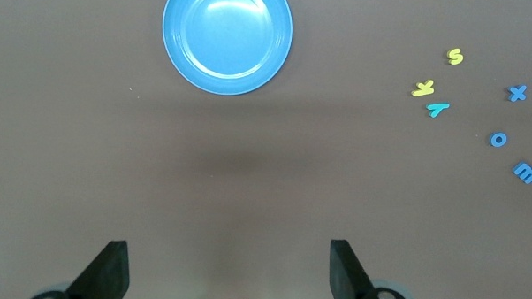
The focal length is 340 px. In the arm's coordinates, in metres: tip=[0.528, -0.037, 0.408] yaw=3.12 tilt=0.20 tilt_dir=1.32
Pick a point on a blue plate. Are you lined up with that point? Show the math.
Blue plate: pixel (226, 16)
Going straight down, the gripper lands at: (256, 87)
Offset right in the picture ≈ -0.044 m
Offset up in the picture ≈ 0.108 m
Picture right, in the arm's axes = (cos(yaw), sin(yaw)) = (cos(3.12), sin(3.12)) = (-1.000, 0.022)
Picture up, in the arm's axes = (-sin(yaw), cos(yaw)) = (-0.022, -1.000)
Move = offset right × picture right + offset up × picture up = -0.044 × (-1.000, 0.022) + 0.108 × (-0.022, -1.000) = (0.042, -0.109) m
Target = tip + move = (0.528, -0.037) + (0.042, -0.109) = (0.570, -0.146) m
Length of the move = √(0.042² + (-0.109)²) = 0.117 m
Lined up (within 0.02 m)? 0.117 ≥ 0.02, so no
